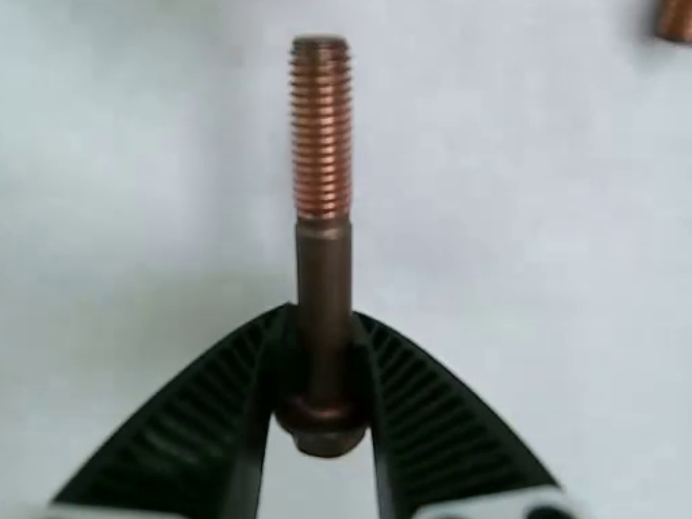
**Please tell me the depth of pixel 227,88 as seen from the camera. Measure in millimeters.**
118 mm

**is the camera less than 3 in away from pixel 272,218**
nope

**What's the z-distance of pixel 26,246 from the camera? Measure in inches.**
5.3 in

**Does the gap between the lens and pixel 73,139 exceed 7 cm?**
yep

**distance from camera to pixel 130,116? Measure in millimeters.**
120 mm

